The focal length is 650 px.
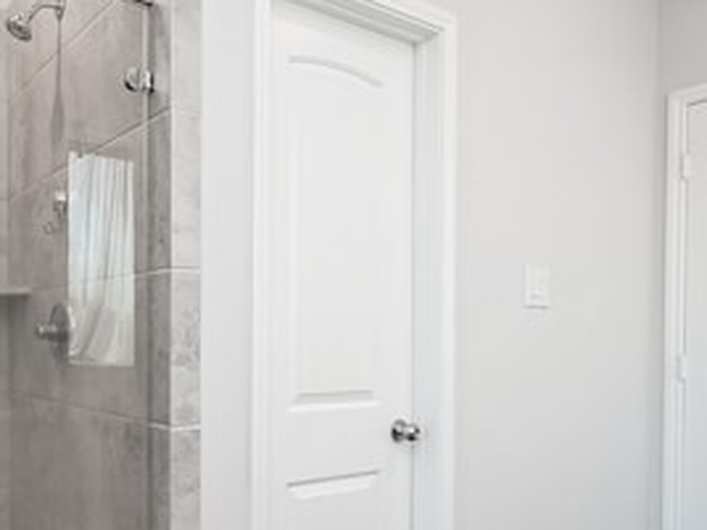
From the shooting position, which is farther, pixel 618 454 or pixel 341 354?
pixel 618 454

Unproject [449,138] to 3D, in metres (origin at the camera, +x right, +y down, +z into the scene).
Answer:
(0.23, -0.34, 2.04)

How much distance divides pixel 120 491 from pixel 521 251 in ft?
4.83

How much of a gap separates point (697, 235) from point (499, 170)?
1055mm

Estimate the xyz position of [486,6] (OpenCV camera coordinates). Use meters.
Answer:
(0.35, -0.76, 2.25)

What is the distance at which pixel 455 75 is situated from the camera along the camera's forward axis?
82.5 inches

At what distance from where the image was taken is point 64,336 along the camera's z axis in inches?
59.9

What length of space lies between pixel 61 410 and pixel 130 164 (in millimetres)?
655

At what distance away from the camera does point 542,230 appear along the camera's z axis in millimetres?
2378

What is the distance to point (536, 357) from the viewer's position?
2.32 meters

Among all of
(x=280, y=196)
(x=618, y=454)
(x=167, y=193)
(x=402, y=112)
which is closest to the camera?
(x=167, y=193)

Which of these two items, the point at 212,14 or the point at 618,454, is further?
the point at 618,454

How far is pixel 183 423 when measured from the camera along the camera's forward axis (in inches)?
51.8

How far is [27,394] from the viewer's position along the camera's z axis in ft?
5.15

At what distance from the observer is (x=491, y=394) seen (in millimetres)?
2133

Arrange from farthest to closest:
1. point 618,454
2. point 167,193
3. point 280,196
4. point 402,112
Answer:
point 618,454 → point 402,112 → point 280,196 → point 167,193

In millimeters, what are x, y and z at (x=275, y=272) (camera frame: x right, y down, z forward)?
(-213, 25, 1670)

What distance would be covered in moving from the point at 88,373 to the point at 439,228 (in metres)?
1.07

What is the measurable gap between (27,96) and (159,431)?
880 millimetres

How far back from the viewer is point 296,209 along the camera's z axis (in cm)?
174

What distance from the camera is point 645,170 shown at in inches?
114

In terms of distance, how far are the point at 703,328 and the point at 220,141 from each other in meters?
2.13

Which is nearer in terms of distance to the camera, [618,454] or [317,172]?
[317,172]
